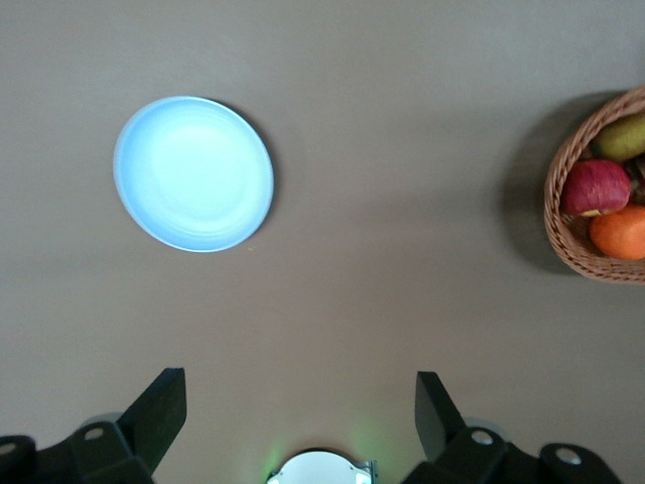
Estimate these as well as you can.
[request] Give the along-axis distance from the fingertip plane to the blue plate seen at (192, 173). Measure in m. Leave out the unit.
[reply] 0.359
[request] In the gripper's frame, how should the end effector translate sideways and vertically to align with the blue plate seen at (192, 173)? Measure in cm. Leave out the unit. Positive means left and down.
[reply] [16.4, -12.6]
